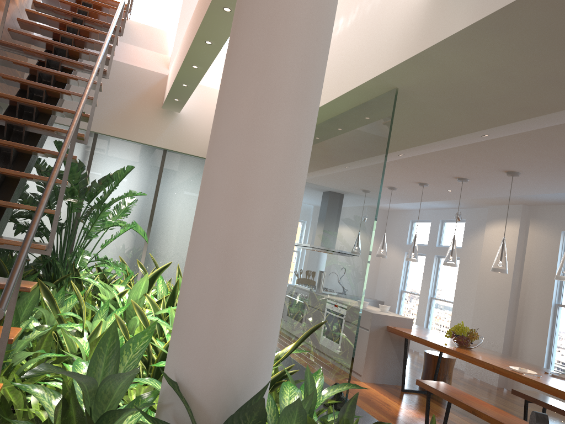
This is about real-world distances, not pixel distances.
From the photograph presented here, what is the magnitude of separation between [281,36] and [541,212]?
6.84 meters

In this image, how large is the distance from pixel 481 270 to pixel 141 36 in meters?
6.06

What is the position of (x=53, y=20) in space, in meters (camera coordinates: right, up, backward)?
(-2.00, 1.67, -4.27)

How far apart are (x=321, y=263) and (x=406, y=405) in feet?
10.1

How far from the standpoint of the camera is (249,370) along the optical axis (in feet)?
4.56

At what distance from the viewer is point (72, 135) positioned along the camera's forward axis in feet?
7.00

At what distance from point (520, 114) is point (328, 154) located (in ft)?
3.65

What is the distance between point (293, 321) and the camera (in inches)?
123

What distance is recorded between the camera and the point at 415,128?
309 centimetres

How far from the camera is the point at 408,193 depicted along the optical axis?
709cm

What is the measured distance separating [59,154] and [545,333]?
266 inches

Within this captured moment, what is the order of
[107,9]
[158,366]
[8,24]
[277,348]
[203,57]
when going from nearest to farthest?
1. [158,366]
2. [277,348]
3. [203,57]
4. [8,24]
5. [107,9]

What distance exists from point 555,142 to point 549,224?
378 cm

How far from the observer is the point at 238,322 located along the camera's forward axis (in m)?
1.38

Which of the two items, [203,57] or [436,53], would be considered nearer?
[436,53]

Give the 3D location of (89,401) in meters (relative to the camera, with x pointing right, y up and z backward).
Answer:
(-0.58, -0.57, -1.46)

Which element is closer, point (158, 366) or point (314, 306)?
point (158, 366)

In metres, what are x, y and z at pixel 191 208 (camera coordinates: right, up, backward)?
(-1.06, 0.04, -5.68)

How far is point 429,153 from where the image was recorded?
464cm

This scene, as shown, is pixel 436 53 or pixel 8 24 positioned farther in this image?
pixel 8 24

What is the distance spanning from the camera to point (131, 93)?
5.40 metres

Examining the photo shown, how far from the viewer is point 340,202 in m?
2.82

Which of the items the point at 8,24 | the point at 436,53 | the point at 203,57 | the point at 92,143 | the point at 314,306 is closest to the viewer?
the point at 436,53
